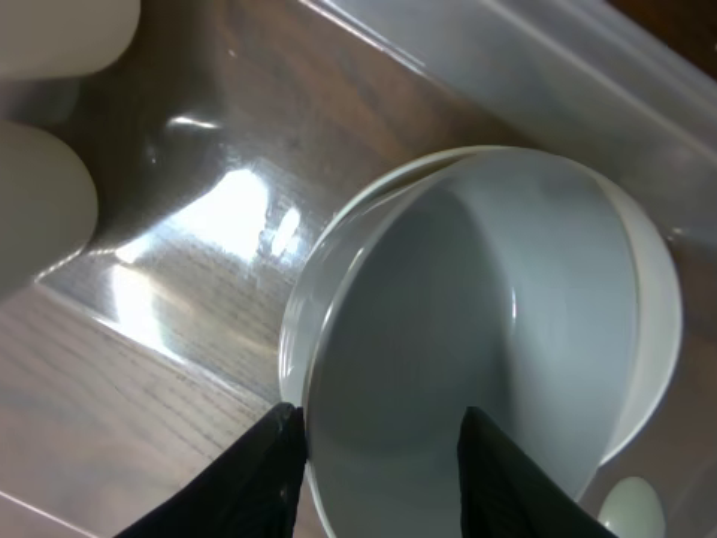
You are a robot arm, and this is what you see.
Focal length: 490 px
Prompt: Tell me the distance between the camera and point 516,130.
Response: Around 18.7 cm.

Prompt: Work out how far point 165,513 is from the camera's viewpoint.
Response: Around 6.2 cm.

Prompt: Need the closer of point 586,450 and point 156,366 to the camera.
Response: Point 586,450.

Prompt: Along the viewing direction, how far away is point 87,123?
Response: Around 19.7 cm.

Prompt: Is point 411,82 or is point 100,380 the farther one from the camera?
Response: Point 100,380.

Prompt: I'd like to know the distance between point 411,82 and point 586,450.
Response: Around 14.5 cm.

